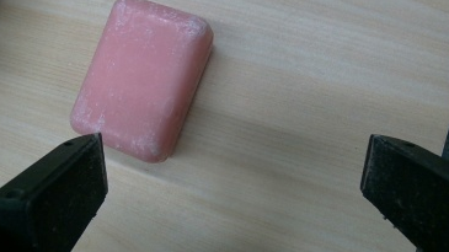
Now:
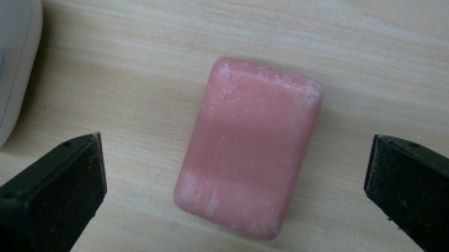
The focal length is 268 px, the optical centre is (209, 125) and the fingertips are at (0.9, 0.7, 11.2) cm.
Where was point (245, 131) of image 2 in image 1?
[133, 58]
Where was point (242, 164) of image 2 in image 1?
[128, 87]
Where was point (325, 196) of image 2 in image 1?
[218, 135]
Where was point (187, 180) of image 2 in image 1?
[80, 102]
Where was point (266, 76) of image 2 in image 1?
[155, 11]
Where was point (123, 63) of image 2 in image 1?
[51, 8]
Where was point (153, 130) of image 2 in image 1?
[72, 71]
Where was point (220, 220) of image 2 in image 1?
[105, 139]
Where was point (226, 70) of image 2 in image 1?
[122, 5]
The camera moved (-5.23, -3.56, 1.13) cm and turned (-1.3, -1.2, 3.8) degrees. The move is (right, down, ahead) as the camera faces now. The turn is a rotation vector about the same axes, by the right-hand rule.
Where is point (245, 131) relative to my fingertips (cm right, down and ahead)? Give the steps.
Match in image 1: (133, 58)
Lens distortion: small
Corrected for the turn = (133, 58) rotated by (1.3, 1.2, -3.8) degrees = (134, 57)
Parallax in x = 134 − 245 = -111 px
Pixels from centre = 134 − 209 = -75 px
Depth = (focal length × move right − pixels from centre × move ahead) ÷ parallax = (268 × (-5.23) − (-75) × 1.13) ÷ (-111) = (-1401.64 − (-84.75)) ÷ (-111) = -1316.89 ÷ (-111) = 11.9 cm
Right of the camera = (x − centre x) × depth ÷ focal length = (245 − 209) × 11.9 ÷ 268 = 1.6 cm
Down from the camera = (y − centre y) × depth ÷ focal length = (131 − 125) × 11.9 ÷ 268 = 0.3 cm
From the fingertips = (right, down, depth) − fingertips = (1.6, 0.3, 11.9) − (0.9, 0.7, 11.2) = (0.7, -0.4, 0.7) cm
Between the fingers? maybe
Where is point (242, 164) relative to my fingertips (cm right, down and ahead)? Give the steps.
Match in image 1: (128, 87)
Lens distortion: small
Corrected for the turn = (128, 87) rotated by (1.3, 1.2, -3.8) degrees = (131, 86)
Parallax in x = 131 − 242 = -111 px
Pixels from centre = 131 − 209 = -78 px
Depth = (focal length × move right − pixels from centre × move ahead) ÷ parallax = (268 × (-5.23) − (-78) × 1.13) ÷ (-111) = (-1401.64 − (-88.14)) ÷ (-111) = -1313.5 ÷ (-111) = 11.8 cm
Right of the camera = (x − centre x) × depth ÷ focal length = (242 − 209) × 11.8 ÷ 268 = 1.5 cm
Down from the camera = (y − centre y) × depth ÷ focal length = (164 − 125) × 11.8 ÷ 268 = 1.7 cm
From the fingertips = (right, down, depth) − fingertips = (1.5, 1.7, 11.8) − (0.9, 0.7, 11.2) = (0.6, 1.0, 0.6) cm
Between the fingers? maybe
